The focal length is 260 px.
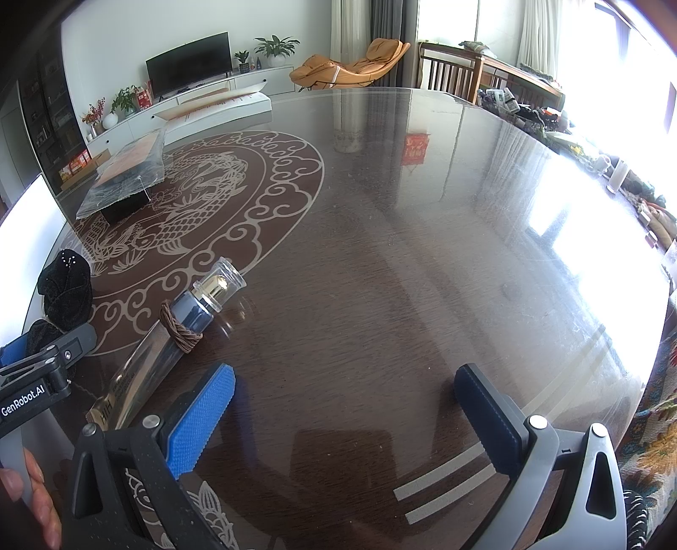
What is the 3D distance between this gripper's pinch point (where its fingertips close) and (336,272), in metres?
0.054

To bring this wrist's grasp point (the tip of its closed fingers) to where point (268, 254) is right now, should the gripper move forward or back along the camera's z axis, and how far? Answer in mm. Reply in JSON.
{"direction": "forward", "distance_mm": 32}

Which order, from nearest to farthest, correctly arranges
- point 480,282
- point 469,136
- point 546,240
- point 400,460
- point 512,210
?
point 400,460, point 480,282, point 546,240, point 512,210, point 469,136

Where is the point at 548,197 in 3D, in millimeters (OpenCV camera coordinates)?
(243, -111, 224)

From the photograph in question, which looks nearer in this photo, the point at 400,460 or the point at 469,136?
the point at 400,460

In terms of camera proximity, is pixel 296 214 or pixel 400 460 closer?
pixel 400 460

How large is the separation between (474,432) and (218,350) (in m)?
0.134

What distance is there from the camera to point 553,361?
0.116 meters

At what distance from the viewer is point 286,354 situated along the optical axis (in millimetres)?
124

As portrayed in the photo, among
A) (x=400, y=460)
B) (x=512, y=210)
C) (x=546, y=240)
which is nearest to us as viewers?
(x=400, y=460)

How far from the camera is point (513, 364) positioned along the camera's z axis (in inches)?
4.63

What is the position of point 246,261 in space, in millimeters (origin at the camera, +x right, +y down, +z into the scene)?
(-62, -19, 158)

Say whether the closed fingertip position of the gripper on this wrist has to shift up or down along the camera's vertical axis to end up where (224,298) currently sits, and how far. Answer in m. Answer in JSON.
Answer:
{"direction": "up", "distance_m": 0.033}

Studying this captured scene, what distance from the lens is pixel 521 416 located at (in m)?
0.066

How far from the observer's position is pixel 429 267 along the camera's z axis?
0.156 m

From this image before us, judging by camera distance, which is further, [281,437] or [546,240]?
[546,240]

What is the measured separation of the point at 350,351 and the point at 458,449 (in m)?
0.071

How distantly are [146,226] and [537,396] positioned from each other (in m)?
0.324

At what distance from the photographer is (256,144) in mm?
271

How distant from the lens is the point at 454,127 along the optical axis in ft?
1.073

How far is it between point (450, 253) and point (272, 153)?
0.700 feet

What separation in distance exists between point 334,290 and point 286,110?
1.284 feet

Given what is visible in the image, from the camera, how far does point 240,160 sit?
0.245 metres

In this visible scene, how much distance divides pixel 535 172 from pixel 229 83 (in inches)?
112.06

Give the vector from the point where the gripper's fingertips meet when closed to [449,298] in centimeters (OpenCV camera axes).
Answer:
(6.0, -3.3, 1.4)

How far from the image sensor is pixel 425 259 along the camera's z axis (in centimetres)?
16.0

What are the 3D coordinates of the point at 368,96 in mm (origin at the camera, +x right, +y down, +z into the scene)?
(52, -398, 421)
